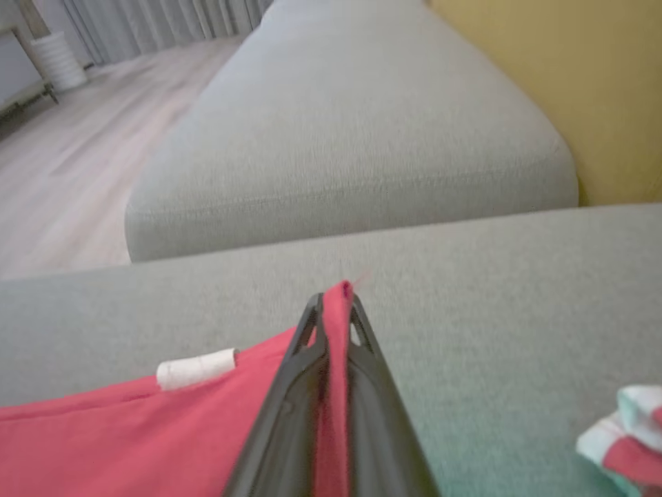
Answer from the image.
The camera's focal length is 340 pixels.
the spot at pixel (x=343, y=112) camera range	17 inches
the spot at pixel (x=512, y=276) camera range	8 inches
the spot at pixel (x=69, y=466) camera range	5 inches
the spot at pixel (x=9, y=235) camera range	44 inches
the spot at pixel (x=307, y=70) camera range	23 inches
